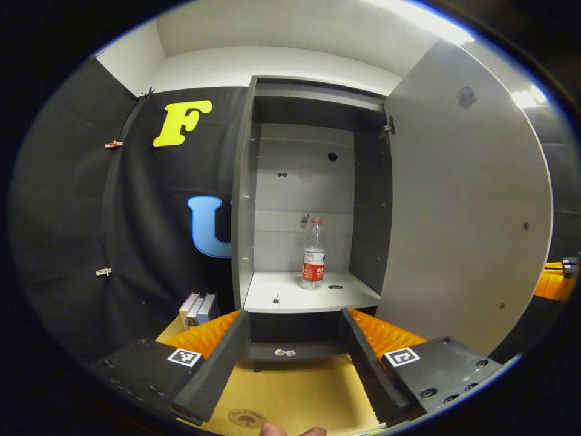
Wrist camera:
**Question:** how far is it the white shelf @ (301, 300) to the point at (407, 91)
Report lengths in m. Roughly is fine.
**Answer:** Roughly 0.64 m

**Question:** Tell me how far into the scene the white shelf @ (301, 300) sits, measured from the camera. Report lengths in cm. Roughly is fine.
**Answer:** Roughly 44 cm

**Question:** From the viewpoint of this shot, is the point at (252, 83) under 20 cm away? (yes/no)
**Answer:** No

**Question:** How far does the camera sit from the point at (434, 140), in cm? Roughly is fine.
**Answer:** Roughly 26 cm

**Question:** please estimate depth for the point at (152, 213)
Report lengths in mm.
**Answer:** Roughly 724 mm

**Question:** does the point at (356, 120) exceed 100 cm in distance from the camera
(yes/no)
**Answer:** No

